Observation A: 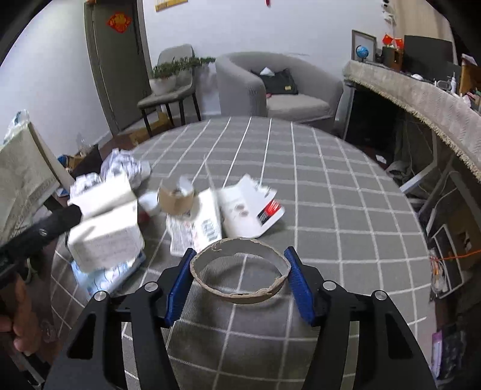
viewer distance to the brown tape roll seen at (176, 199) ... 158 millimetres
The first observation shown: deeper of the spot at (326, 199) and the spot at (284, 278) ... the spot at (326, 199)
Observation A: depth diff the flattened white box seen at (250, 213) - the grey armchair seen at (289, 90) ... -891 millimetres
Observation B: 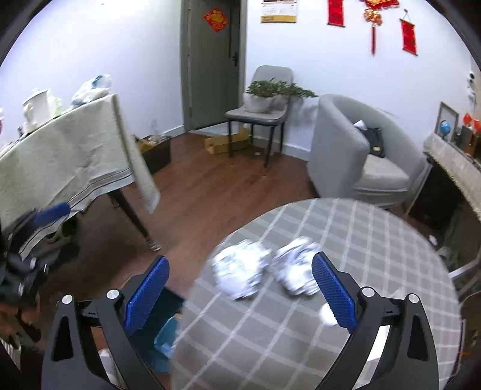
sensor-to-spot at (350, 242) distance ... 253 millimetres
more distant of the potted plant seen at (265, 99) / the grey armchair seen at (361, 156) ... the potted plant
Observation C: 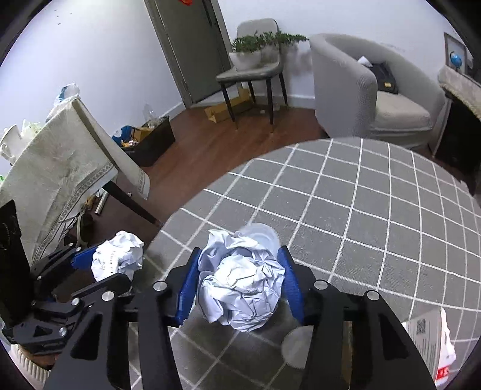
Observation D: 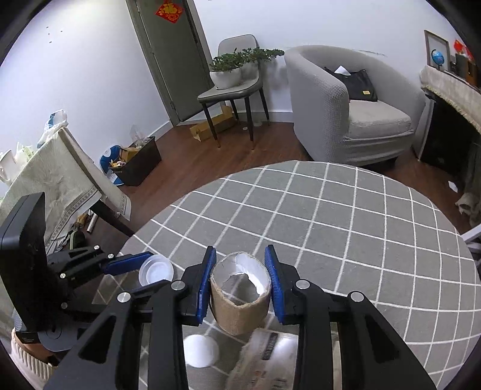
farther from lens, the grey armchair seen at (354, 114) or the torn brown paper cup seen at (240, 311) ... the grey armchair
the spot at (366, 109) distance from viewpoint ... 668 millimetres
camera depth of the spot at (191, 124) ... 1999 millimetres
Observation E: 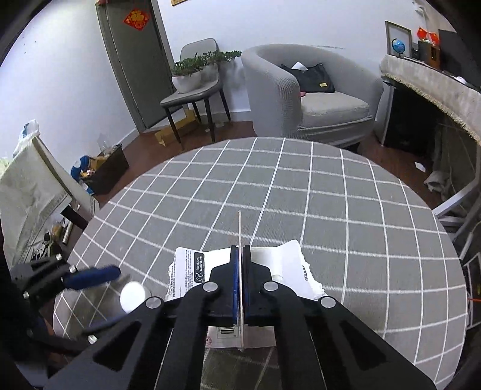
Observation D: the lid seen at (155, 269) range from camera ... 175 millimetres
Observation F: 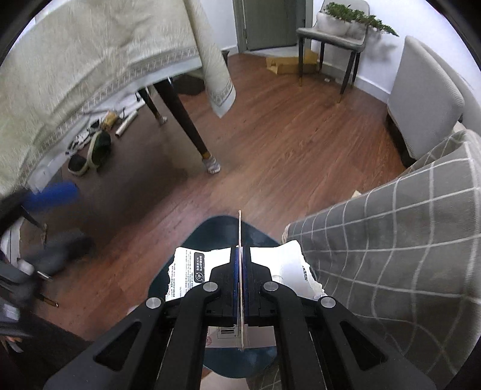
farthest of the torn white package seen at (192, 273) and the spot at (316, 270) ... the spot at (316, 270)
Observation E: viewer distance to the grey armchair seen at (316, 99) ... 788 millimetres
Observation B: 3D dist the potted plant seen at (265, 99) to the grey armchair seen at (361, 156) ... 834 millimetres
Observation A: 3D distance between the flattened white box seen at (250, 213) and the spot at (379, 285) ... 140 millimetres
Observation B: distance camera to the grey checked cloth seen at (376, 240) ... 252 millimetres
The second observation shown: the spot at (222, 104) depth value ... 2394 millimetres
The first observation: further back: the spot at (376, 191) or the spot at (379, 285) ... the spot at (376, 191)
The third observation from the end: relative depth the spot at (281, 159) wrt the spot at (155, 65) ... -446 millimetres
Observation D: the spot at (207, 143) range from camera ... 1521 millimetres
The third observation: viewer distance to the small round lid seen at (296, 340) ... 94 millimetres
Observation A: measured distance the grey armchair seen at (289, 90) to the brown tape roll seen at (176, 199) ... 1249 millimetres
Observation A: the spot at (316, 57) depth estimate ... 1055 millimetres
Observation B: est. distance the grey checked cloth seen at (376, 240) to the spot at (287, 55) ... 1589 millimetres
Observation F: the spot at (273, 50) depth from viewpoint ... 1615 millimetres
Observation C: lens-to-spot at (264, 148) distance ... 1113 millimetres
